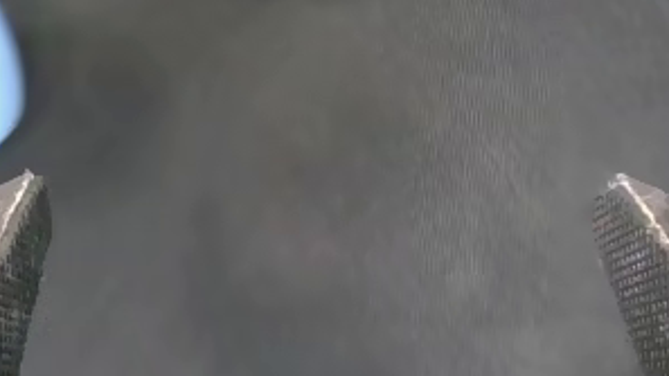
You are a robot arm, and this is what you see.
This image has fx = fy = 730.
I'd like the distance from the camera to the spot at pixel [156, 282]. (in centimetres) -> 26.8
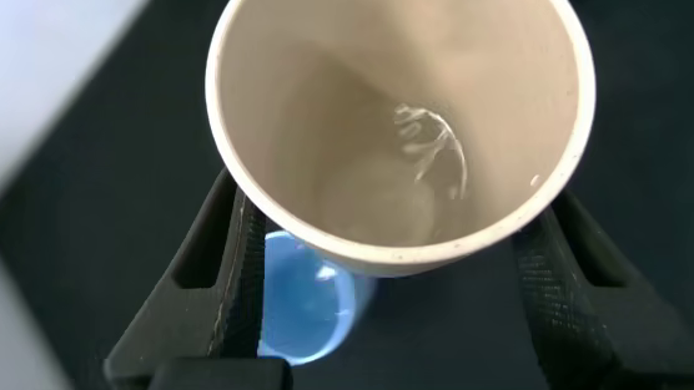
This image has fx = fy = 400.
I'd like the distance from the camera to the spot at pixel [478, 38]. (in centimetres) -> 11.1
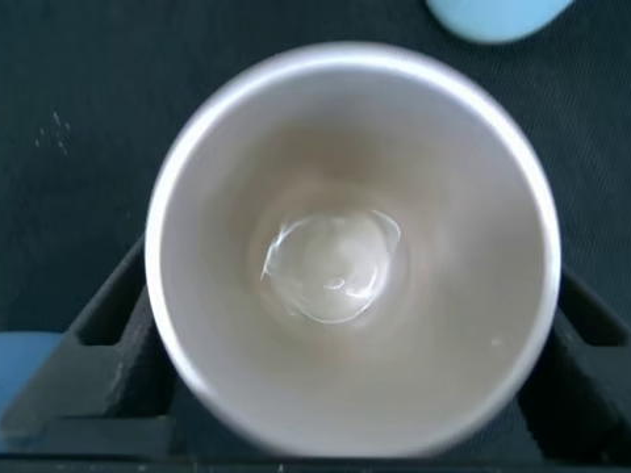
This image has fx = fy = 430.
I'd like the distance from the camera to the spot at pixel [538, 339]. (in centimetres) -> 8.0
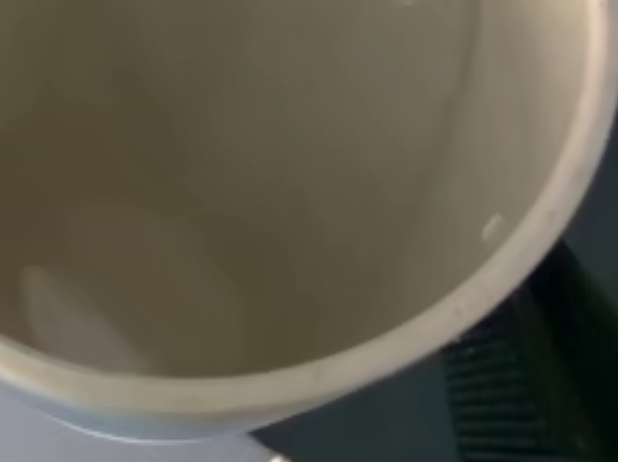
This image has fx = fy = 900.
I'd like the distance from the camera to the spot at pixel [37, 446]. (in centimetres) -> 40.6
